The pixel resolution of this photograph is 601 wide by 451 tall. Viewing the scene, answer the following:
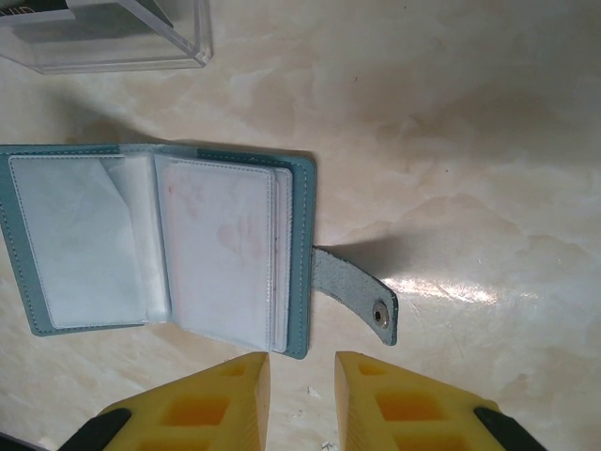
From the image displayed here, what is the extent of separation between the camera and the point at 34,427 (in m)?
0.34

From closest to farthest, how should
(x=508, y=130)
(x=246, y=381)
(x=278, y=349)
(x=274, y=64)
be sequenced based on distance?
(x=246, y=381)
(x=508, y=130)
(x=274, y=64)
(x=278, y=349)

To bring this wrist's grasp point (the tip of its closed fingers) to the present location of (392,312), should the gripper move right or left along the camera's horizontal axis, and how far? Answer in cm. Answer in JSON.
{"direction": "right", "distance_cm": 3.3}

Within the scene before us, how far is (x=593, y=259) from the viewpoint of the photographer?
13.4 cm

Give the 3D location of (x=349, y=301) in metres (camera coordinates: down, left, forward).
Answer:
(0.032, -0.022, 0.163)

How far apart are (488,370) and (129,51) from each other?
21.9 cm

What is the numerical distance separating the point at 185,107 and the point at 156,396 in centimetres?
13.7

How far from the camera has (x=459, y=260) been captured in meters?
0.15

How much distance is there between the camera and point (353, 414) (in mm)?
64

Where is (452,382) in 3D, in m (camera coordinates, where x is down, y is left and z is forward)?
(0.072, -0.071, 0.172)

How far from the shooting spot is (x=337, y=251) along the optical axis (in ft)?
0.55

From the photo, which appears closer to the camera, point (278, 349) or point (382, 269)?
point (382, 269)

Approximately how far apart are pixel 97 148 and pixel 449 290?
6.76 inches

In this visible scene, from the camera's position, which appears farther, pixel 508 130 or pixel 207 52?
pixel 207 52

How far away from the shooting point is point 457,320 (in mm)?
160

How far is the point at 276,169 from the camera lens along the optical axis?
0.515 ft

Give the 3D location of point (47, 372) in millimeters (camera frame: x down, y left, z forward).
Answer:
(115, 205, 295)

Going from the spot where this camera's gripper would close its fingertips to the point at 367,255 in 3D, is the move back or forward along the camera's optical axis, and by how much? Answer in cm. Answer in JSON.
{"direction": "forward", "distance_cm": 7.1}

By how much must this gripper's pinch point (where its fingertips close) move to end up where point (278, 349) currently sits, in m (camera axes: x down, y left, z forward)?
(0.027, 0.012, 0.098)

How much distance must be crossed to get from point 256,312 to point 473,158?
0.12 m

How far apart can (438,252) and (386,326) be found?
0.04m

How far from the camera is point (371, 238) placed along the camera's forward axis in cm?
16.0

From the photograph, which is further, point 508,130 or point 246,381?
point 508,130

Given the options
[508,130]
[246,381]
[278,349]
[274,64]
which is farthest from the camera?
[278,349]

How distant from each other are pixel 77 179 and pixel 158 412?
0.15 m

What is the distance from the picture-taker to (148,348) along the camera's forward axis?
23.9 centimetres

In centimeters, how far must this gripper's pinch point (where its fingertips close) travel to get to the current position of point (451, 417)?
4.1
